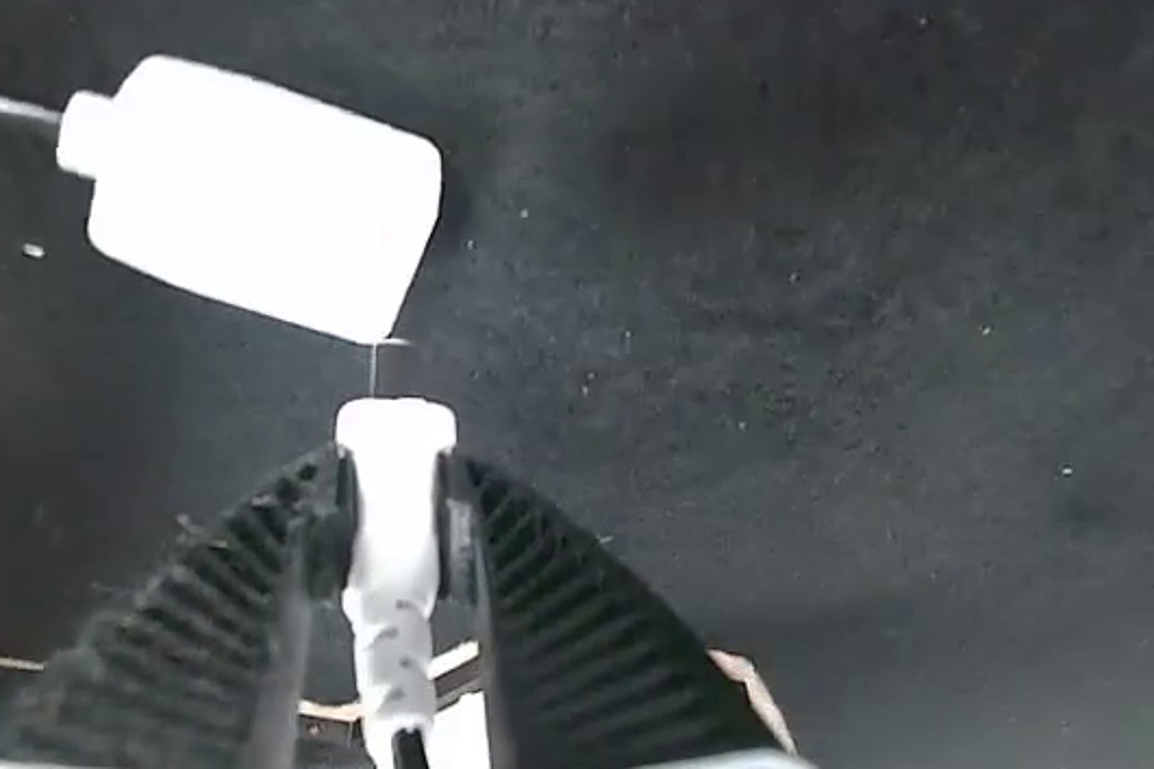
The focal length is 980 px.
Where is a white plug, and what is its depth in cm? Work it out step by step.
Location: (266, 198)
Opposite edges: (61, 131), (422, 251)
Size in the image = √((422 - 61)² + (251 - 131)²) = 380 px
Physical size ≈ 5.6 cm
Distance from the camera = focal length · physical size / size in the image = 980 · 5.6 / 380 = 14.4 cm
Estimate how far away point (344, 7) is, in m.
0.146
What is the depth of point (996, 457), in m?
0.205
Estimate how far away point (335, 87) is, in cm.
15.4
